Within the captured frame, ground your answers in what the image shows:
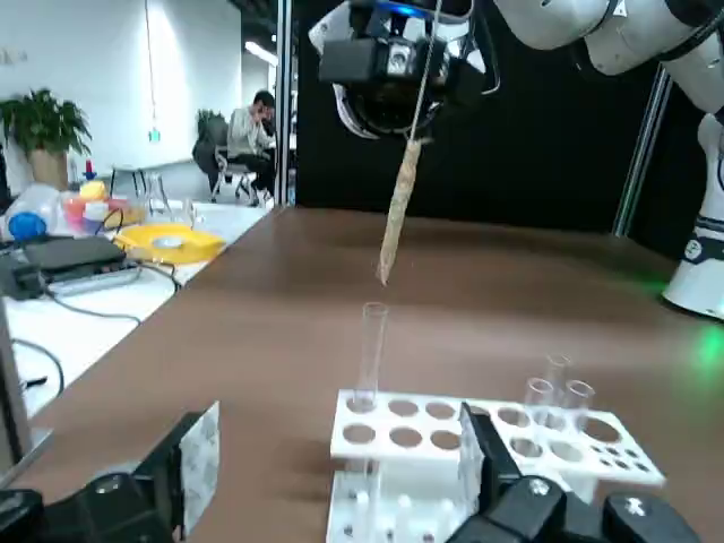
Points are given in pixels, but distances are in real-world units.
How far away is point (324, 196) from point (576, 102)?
85.4cm

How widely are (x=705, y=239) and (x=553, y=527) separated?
3.173ft

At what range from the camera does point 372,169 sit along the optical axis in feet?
4.80

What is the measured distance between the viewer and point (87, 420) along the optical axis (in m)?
0.43

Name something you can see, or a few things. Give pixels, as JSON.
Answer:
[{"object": "test tube brush", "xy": [396, 218]}]

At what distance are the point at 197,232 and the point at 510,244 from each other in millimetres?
833

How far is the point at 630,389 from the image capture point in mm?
566

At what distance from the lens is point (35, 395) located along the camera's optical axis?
0.46m

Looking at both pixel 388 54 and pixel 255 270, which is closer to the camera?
pixel 388 54

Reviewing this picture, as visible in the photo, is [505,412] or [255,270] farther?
[255,270]

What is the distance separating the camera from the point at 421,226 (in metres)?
1.35

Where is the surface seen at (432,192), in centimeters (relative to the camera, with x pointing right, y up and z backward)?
(23.2, 28.6, -148.2)

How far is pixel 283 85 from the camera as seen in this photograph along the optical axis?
4.435 feet

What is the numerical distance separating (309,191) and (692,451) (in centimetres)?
125.8

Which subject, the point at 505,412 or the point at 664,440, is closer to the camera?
the point at 505,412

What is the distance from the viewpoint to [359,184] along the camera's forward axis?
148.3cm

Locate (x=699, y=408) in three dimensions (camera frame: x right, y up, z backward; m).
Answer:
(0.414, -0.162, -0.537)

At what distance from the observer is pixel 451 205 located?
1.49 meters
